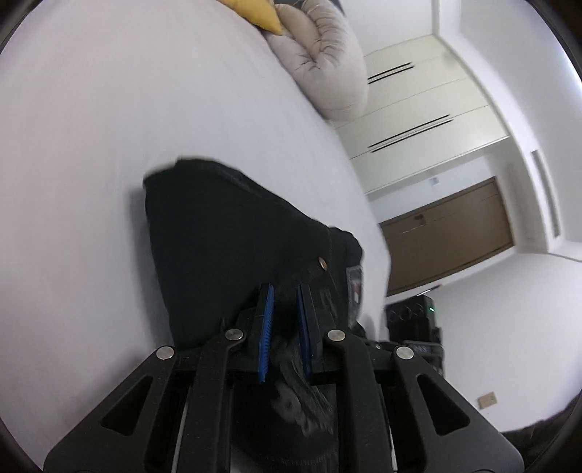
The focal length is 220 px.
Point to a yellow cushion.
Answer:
[258,13]

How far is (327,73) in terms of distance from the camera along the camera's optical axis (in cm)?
86.9

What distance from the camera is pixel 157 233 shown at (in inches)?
3.82

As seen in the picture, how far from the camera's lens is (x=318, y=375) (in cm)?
6.9

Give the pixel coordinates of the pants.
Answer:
(226, 247)

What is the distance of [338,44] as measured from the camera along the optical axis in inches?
32.31

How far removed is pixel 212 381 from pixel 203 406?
11 mm

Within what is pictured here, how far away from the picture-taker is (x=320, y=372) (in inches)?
2.72

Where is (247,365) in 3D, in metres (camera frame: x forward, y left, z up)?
(0.072, 0.014, -0.047)

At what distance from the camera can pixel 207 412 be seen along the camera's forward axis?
4.6cm

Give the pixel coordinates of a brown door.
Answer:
[447,233]

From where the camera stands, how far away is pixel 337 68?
0.85m

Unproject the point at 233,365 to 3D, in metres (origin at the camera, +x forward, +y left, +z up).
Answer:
(0.072, 0.020, -0.047)

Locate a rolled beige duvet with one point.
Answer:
(323,61)

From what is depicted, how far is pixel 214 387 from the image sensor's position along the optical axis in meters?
0.06
